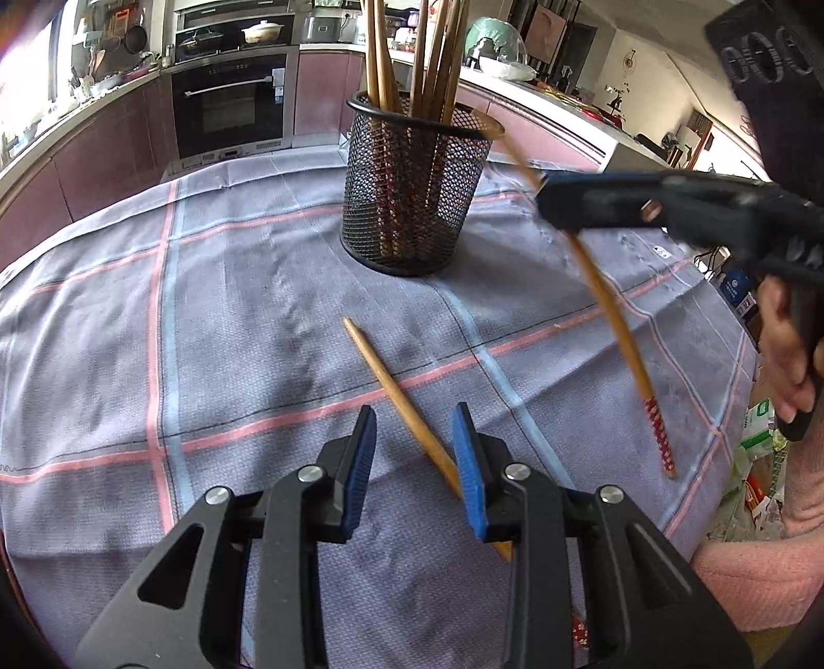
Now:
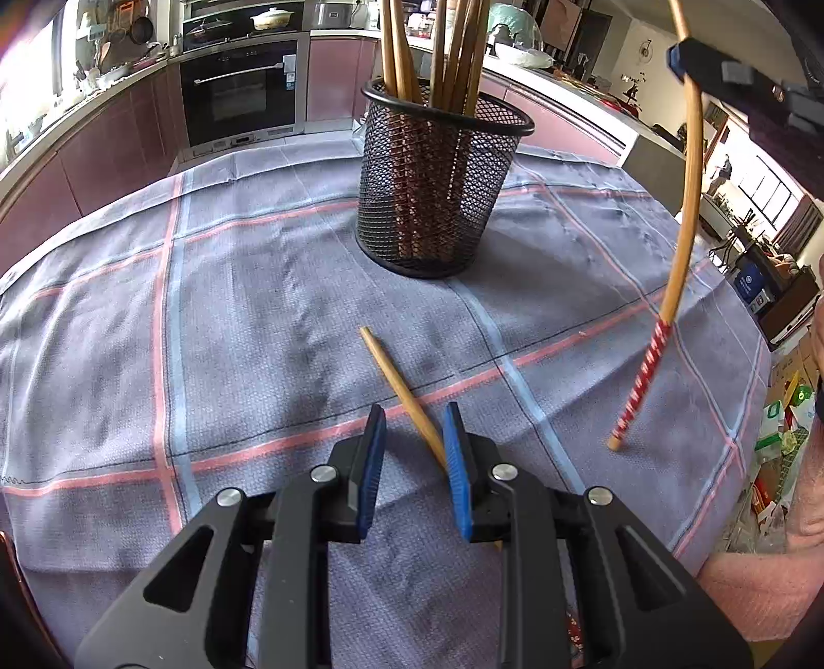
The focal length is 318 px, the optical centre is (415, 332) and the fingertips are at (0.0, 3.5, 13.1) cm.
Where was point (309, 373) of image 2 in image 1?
[296, 360]
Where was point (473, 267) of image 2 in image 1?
[450, 265]
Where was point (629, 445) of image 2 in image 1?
[608, 430]
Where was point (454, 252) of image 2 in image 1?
[432, 251]
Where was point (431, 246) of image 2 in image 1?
[410, 245]
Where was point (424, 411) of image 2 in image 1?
[404, 395]
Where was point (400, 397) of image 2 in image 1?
[381, 382]
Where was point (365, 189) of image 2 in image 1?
[349, 192]
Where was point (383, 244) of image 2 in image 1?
[366, 244]
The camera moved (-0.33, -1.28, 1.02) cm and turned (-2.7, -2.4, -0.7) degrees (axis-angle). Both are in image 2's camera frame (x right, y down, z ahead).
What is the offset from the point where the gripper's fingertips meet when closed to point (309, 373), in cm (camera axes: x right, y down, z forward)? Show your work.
Same point in image 1: (296, 360)
Lens distortion: small
With the camera's turn undone = (296, 360) rotated by (2.7, 2.4, 0.7) degrees = (311, 343)
Shift in y = 343 - 373 = -30 px
Pixels from centre = 343 - 332 = 11 px
Depth = (focal length × move down - pixels from centre × move ahead) / shift = (318 × (-1.28) - 11 × 1.02) / (-30) = (-407.04 - 11.22) / (-30) = -418.26 / (-30) = 13.9 cm
Right of the camera ≈ -4.9 cm
Down from the camera ≈ 1.9 cm
Offset = (right, down, depth) - fingertips = (-4.9, 1.9, 13.9) - (0.0, 3.5, 13.1) = (-4.9, -1.6, 0.8) cm
Is that point where the fingertips would close? maybe
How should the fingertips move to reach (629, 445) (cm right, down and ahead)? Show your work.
Same point in image 1: (608, 430)
Lens distortion: too large to triangulate
Depth ≈ 14.2 cm
Right of the camera ≈ 12.2 cm
Down from the camera ≈ 6.5 cm
Offset = (right, down, depth) - fingertips = (12.2, 6.5, 14.2) - (0.0, 3.5, 13.1) = (12.2, 3.0, 1.1) cm
Is that point where the fingertips would close? no
